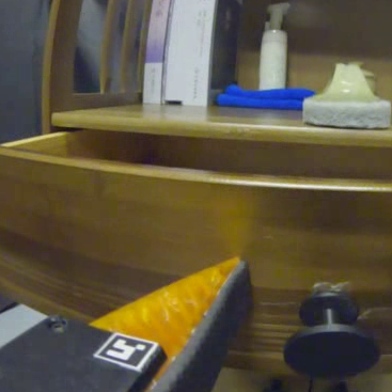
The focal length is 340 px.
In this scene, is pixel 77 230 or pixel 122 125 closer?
pixel 77 230

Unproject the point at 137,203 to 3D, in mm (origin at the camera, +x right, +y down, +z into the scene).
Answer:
(-29, 5, 165)

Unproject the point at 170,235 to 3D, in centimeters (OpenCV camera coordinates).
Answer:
(-1.3, 2.2, 16.5)

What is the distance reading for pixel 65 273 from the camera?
0.680 ft

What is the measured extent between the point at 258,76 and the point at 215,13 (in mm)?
185

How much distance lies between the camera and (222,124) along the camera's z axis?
10.43 inches

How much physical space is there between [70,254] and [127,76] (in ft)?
1.117

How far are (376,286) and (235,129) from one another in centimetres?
17.1

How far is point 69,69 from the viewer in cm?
32.7

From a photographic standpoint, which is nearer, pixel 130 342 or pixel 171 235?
pixel 130 342

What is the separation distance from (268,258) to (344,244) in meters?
0.034

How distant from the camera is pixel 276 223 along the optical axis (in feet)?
0.472

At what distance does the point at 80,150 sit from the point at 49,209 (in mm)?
145

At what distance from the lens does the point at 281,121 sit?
286 millimetres

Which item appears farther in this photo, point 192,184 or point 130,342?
point 192,184

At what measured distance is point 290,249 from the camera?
146 mm

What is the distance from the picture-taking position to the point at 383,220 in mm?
128

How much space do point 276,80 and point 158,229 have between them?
17.41 inches

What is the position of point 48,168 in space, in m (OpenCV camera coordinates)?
(-0.085, -0.012, 0.180)

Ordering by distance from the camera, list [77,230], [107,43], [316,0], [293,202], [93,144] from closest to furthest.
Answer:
[293,202], [77,230], [93,144], [107,43], [316,0]

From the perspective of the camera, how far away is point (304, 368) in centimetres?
11.4

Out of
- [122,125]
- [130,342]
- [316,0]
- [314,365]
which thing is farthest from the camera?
[316,0]

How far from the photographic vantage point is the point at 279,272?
0.153m
